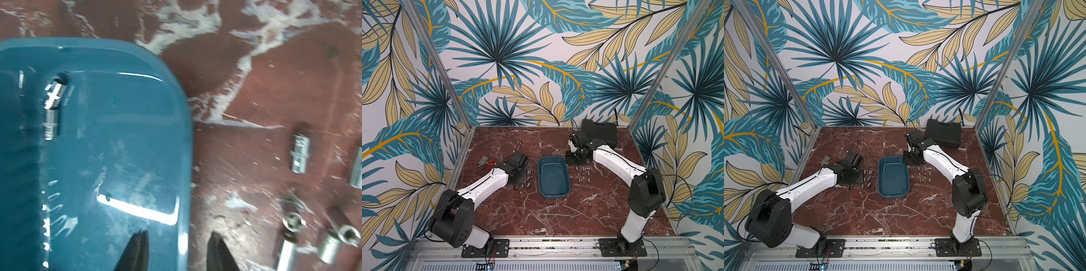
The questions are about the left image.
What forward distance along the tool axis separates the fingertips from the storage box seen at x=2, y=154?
9.9 centimeters
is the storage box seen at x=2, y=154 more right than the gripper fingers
no
